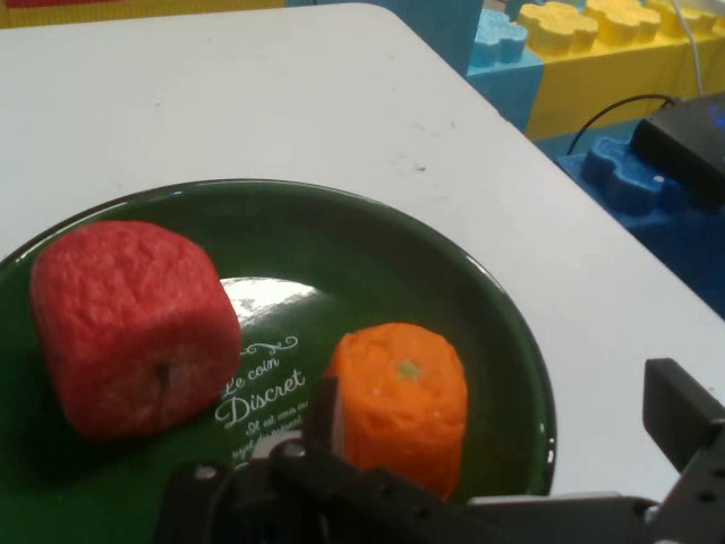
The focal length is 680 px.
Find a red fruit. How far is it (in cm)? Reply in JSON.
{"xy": [137, 325], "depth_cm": 21.8}
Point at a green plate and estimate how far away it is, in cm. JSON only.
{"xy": [318, 265], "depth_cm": 32.8}
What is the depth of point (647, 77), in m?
1.27
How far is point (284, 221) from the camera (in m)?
0.33
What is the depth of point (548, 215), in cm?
39.6
